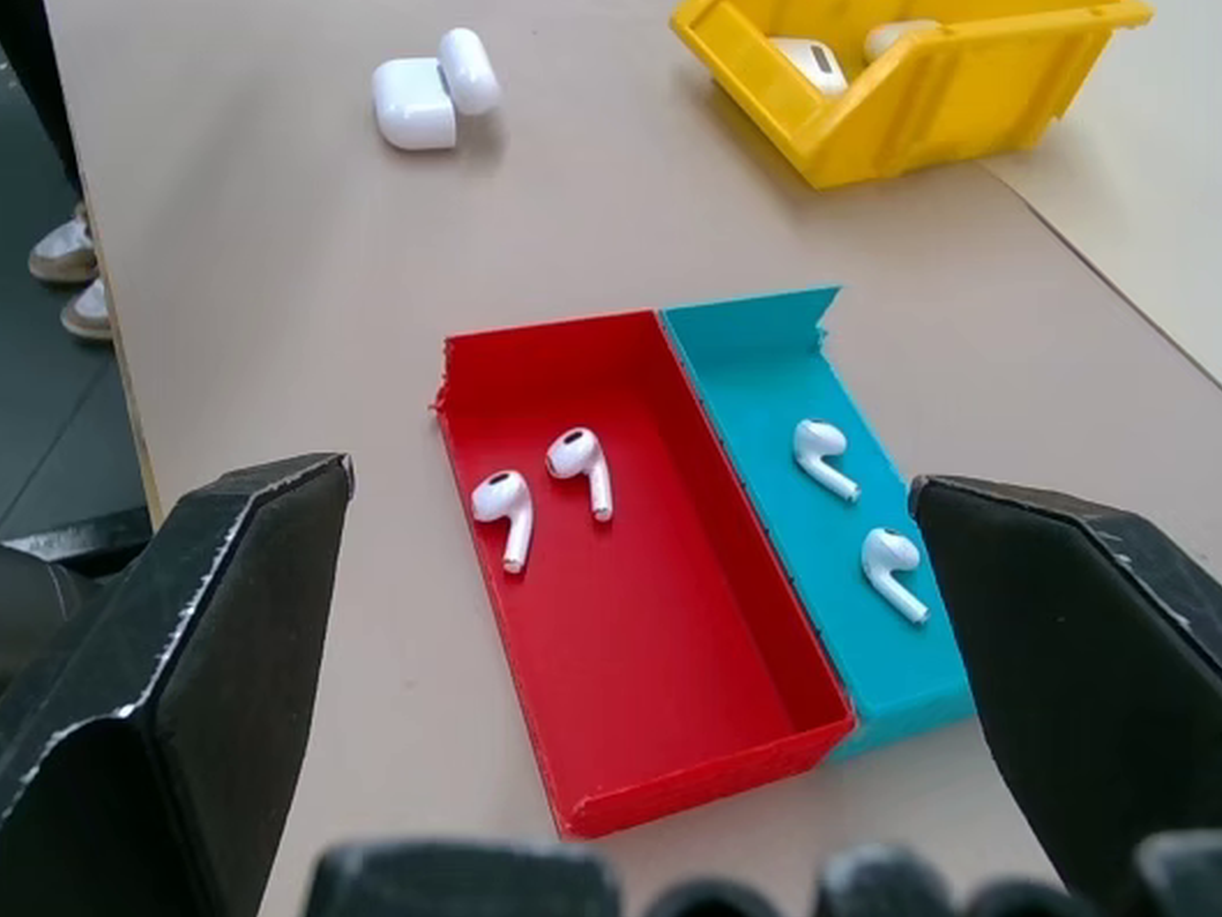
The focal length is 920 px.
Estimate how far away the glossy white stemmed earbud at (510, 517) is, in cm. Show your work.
True span ≈ 2.4 cm
Edges: (489, 480), (528, 548)
Span in pixels = √((528 − 489)² + (548 − 480)²) = 78 px
Depth = focal length × true span ÷ span in pixels = 920 × 2.4 ÷ 78 = 28.3 cm
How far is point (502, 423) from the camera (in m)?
0.311
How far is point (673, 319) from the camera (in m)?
0.320
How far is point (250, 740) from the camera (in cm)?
7.0
